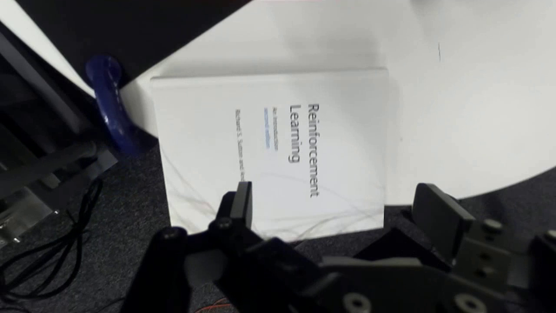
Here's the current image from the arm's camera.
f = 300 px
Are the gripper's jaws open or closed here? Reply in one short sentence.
The gripper is open, with a wide gap between its fingers.

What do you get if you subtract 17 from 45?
28

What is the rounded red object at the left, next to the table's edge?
It's dark blue, not red; possibly a handle or clamp.

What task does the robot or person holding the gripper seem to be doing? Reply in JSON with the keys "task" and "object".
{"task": "probably picking up or placing an item at the table's edge", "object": "book"}

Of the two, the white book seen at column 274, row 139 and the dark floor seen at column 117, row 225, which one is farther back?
dark floor

